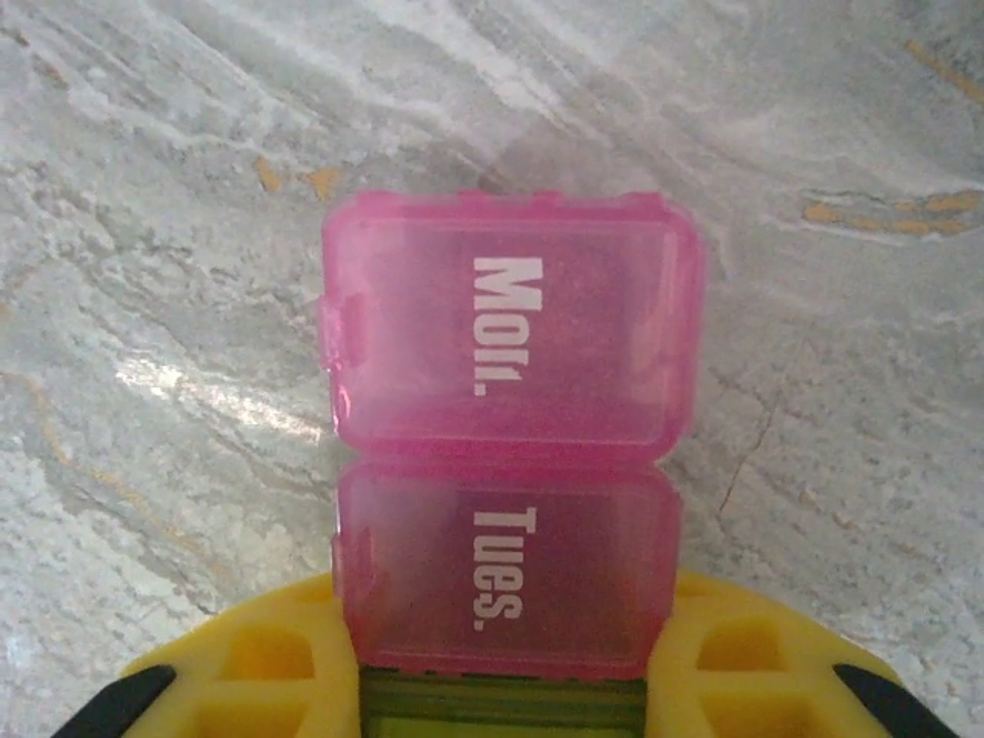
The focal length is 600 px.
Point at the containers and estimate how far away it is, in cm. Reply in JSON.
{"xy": [512, 331], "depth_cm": 6.3}
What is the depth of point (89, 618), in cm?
10.0
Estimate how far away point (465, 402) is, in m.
0.067
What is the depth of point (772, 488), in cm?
9.0
